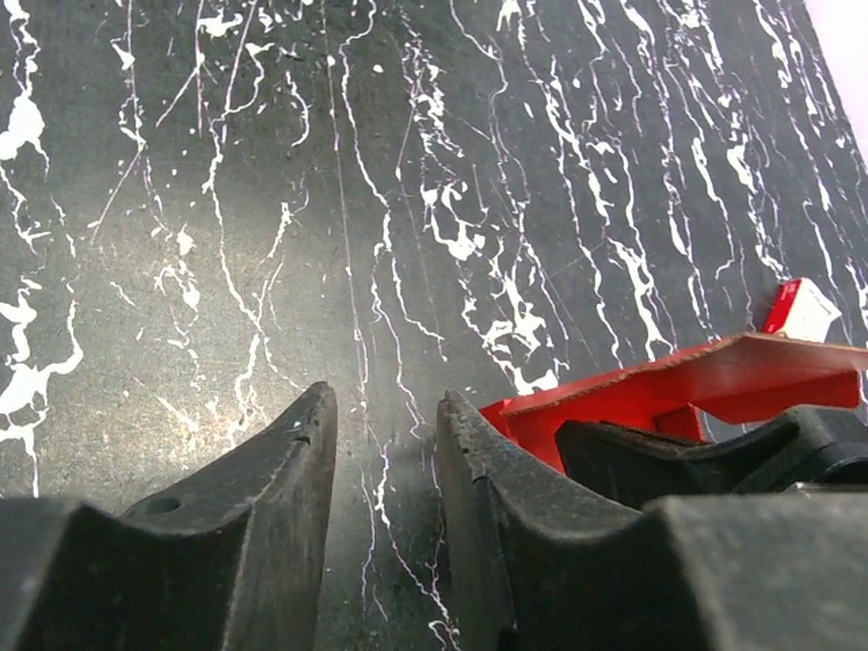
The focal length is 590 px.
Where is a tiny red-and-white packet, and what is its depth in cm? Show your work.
Pixel: (800, 311)
Endpoints: (774, 300), (830, 325)
Apparent size = sqrt((830 - 774)**2 + (325 - 300)**2) = 61 px
Real size ~ 4.5 cm
Depth = focal length * real size / apparent size = 590 * 4.5 / 61 = 43.5 cm
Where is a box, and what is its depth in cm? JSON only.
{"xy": [752, 372], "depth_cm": 21.5}
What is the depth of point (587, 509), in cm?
7.4
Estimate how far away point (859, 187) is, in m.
0.56
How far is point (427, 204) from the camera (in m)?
0.29
